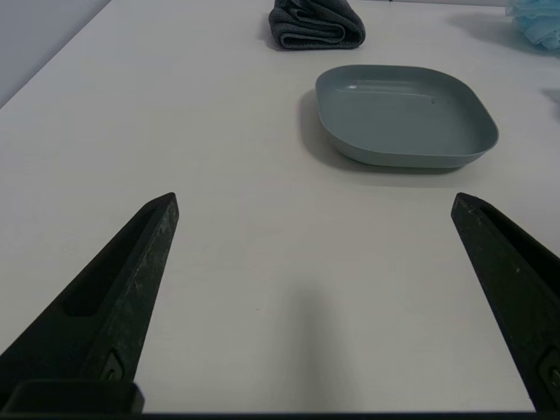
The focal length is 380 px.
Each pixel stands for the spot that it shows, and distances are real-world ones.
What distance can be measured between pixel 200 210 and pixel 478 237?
17.2 centimetres

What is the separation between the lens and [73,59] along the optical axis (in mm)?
388

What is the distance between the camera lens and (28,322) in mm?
184

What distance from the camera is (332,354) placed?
0.176 meters

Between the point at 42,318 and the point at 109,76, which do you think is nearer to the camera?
the point at 42,318

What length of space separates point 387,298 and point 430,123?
0.176 m

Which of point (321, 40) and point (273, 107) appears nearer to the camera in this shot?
point (273, 107)

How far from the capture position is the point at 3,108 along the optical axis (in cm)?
32.1

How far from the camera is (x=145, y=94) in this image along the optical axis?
1.117 ft

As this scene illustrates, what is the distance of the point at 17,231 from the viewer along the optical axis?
0.225 metres

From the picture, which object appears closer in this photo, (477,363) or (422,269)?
(477,363)

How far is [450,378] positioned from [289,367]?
0.243 feet

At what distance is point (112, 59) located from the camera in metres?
0.390

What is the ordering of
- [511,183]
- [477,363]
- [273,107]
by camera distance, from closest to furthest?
1. [477,363]
2. [511,183]
3. [273,107]

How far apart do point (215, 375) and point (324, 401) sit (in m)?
0.049

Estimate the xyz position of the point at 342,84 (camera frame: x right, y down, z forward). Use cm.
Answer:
(5.6, -11.3, 33.7)

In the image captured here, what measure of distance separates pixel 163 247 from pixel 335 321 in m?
0.111

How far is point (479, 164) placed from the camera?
281mm

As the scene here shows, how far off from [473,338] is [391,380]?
49mm

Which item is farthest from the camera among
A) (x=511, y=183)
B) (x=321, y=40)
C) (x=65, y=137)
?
(x=321, y=40)

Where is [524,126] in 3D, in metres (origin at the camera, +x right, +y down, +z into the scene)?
(0.211, -0.072, 0.320)

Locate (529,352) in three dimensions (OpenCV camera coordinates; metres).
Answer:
(0.057, 0.032, 0.084)

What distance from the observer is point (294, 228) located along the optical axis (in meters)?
0.231
